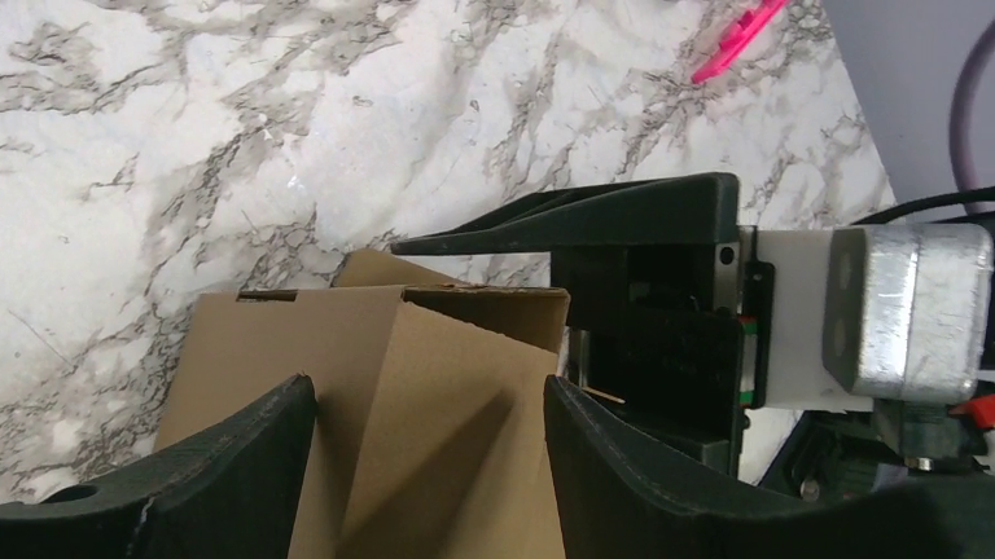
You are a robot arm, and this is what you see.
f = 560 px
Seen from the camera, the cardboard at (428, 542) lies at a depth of 14.5 cm.
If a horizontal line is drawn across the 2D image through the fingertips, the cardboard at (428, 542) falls below it.
